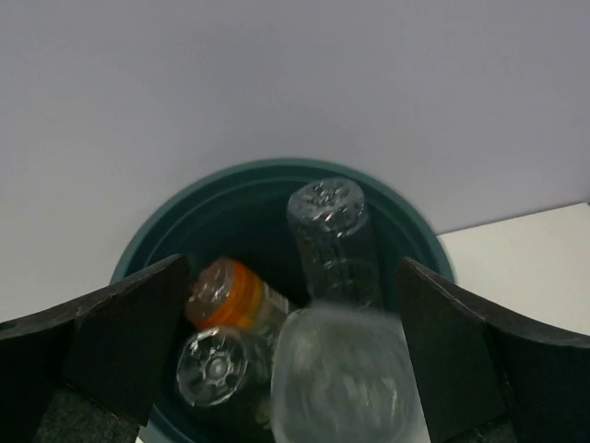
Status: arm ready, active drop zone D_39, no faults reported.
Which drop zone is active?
D_39
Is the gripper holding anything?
It isn't clearly gripping anything, though a blurry, clear plastic-looking item sits between its dark fingers.
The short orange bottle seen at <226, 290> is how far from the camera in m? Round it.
0.29 m from the camera.
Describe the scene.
A dark green round container sits against a plain grey wall, with a white surface to the right. Inside are several clear plastic bottle-like items, one with an orange band, and a translucent squarish item in front. Two dark gripper fingers reach in from the lower left and right.
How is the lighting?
Dim, with dark shadows
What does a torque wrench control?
How tightly a fastener is turned
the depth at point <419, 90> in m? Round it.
Maybe 0.34 m.
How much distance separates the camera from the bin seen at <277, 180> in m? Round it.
I'd estimate 0.30 m.
